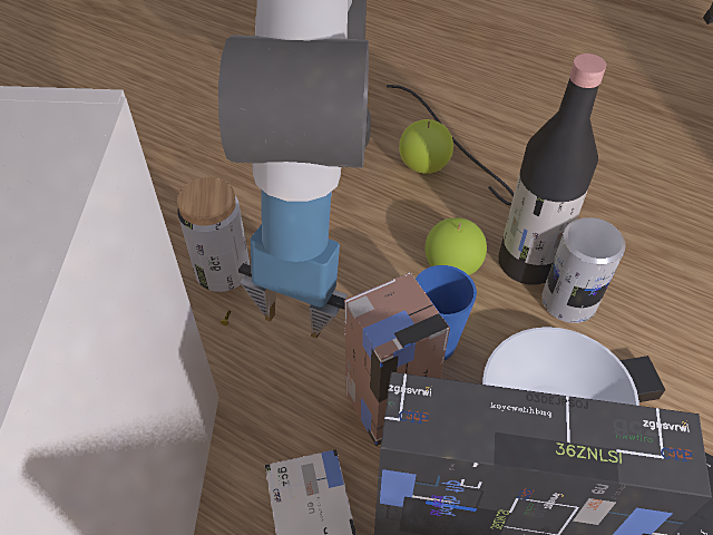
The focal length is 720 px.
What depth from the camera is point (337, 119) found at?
524 millimetres

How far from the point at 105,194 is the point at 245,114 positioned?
5.11 inches

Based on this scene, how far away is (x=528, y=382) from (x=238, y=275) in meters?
0.362

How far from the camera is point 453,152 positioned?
104.5cm

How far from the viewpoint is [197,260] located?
0.843 meters

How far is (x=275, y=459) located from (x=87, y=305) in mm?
388

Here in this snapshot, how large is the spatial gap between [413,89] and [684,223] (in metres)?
0.441

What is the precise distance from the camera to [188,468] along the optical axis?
680 millimetres

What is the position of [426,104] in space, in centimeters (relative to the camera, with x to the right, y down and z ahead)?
(10.6, -24.9, 110.3)

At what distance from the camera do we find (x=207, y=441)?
75.6 cm

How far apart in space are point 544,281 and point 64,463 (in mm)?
644

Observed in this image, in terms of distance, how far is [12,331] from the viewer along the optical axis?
0.360 m

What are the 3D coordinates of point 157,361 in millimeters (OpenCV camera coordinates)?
(-157, 74, 566)

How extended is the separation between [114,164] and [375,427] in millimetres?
401

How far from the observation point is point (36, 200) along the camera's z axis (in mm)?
415

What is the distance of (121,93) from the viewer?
0.474 meters

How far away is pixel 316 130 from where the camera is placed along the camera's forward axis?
530mm

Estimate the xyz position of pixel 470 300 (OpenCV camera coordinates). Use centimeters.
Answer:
(12.1, 3.5, 77.0)
